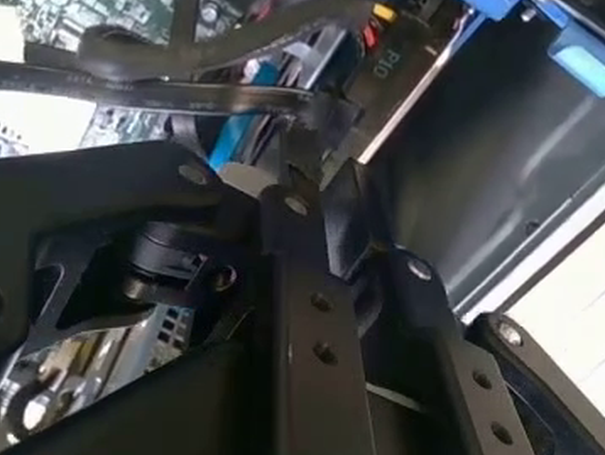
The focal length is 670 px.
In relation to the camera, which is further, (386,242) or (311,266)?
(386,242)

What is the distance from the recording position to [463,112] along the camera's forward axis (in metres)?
0.239

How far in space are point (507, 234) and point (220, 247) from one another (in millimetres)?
105

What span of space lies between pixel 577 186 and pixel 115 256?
11.6 cm

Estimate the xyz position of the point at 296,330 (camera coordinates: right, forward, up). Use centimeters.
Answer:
(-0.1, 8.6, -1.3)

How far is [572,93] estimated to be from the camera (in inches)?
7.61

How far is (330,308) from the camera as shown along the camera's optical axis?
0.306 ft

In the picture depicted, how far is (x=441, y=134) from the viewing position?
0.797 ft

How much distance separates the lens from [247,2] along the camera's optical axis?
0.954ft

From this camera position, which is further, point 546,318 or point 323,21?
point 546,318

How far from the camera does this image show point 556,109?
0.647ft

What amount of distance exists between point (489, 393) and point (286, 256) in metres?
0.035

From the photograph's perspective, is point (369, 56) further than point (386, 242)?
Yes

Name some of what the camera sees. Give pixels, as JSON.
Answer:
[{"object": "flat black disk wire", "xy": [95, 61]}]

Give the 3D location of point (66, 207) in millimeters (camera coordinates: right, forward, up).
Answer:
(-32, 89, 3)

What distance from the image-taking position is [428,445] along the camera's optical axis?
8.7cm

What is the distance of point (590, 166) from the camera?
6.52 inches

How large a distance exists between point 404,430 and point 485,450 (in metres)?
0.012
